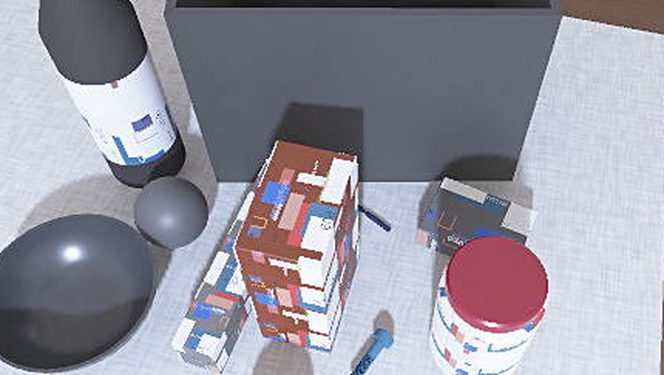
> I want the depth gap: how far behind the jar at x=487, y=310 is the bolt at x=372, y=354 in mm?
That's about 104 mm.
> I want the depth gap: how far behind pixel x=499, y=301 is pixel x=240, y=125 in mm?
That's about 150 mm.
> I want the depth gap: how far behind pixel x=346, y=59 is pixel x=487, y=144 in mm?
That's about 86 mm.
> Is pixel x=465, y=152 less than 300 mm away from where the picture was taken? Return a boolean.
false
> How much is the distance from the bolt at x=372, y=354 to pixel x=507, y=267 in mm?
Around 152 mm, point to point.
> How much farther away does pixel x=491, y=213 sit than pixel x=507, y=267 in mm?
142 mm more distance.
